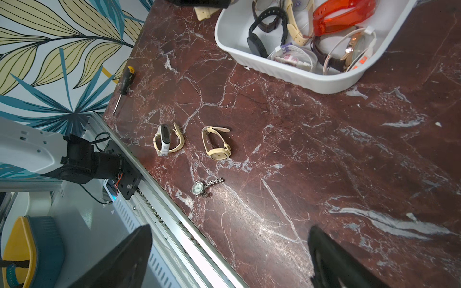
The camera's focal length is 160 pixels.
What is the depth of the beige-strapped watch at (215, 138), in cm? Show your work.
Real size ~ 6.4 cm
Opposite edges: (215, 127), (217, 160)
Size in pixels = sqrt((217 - 215)**2 + (160 - 127)**2) = 33 px
Depth = focal length * real size / size in pixels = 160 * 6.4 / 33 = 31.0 cm
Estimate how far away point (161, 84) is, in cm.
44.3
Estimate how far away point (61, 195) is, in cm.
60.1
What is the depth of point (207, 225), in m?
0.298
